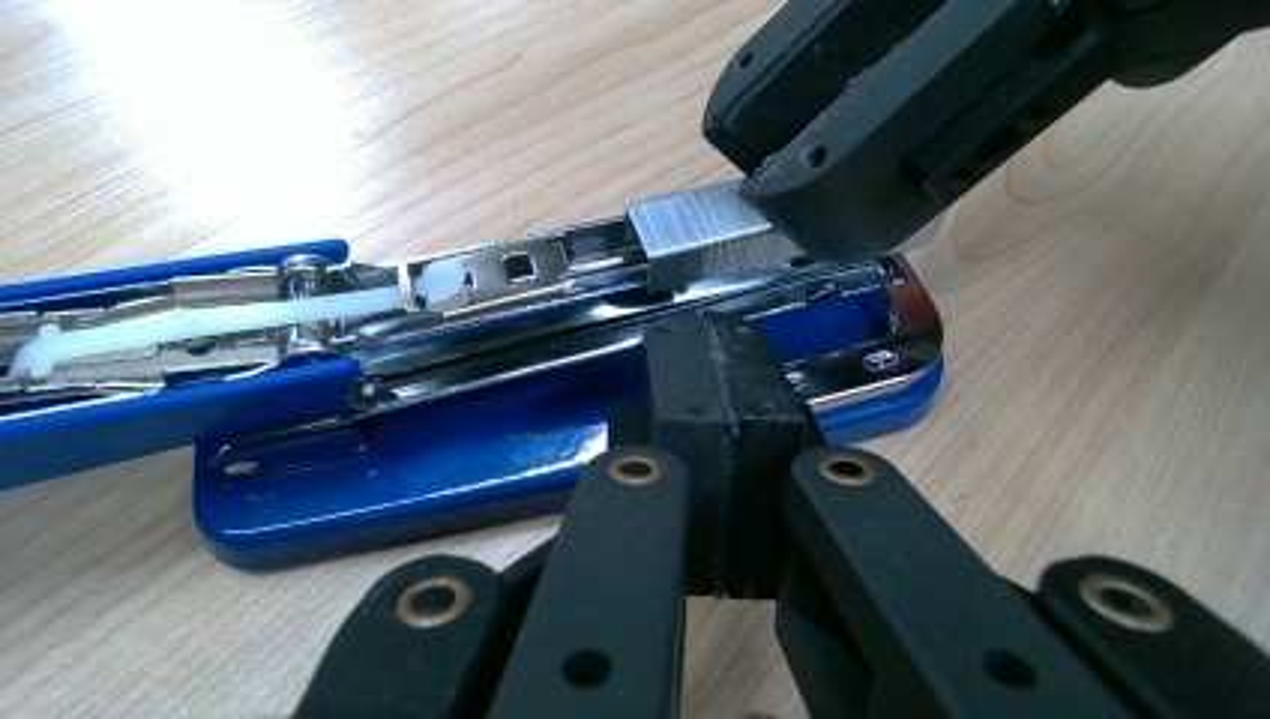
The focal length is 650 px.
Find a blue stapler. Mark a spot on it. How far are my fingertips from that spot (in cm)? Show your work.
Where the fingertips would meet: pixel (690, 403), depth ≈ 11.4 cm
Blue stapler: pixel (384, 396), depth ≈ 10.0 cm
Ahead = object depth - fingertip depth = 10.0 - 11.4 = -1.4 cm
Right of the fingertips ≈ -4.8 cm
Down from the fingertips ≈ -0.2 cm
Total distance = sqrt(ahead^2 + right^2 + down^2) = sqrt((-1.4)^2 + (-4.8)^2 + (-0.2)^2) = 5.0 cm
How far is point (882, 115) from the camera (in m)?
0.077
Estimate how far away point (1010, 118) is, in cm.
7.7
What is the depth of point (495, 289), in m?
0.098
